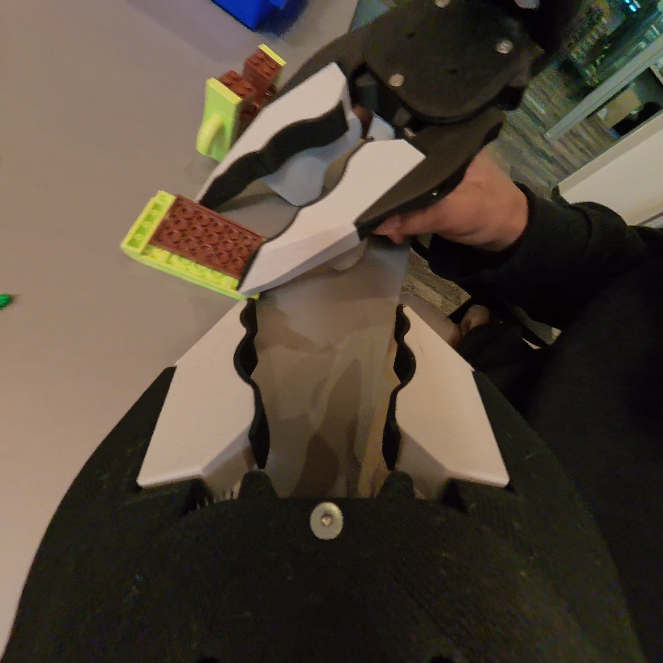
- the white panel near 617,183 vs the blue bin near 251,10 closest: blue bin
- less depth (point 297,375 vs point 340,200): point 340,200
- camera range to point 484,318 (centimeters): 29.4
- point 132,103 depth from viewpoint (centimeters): 16.4
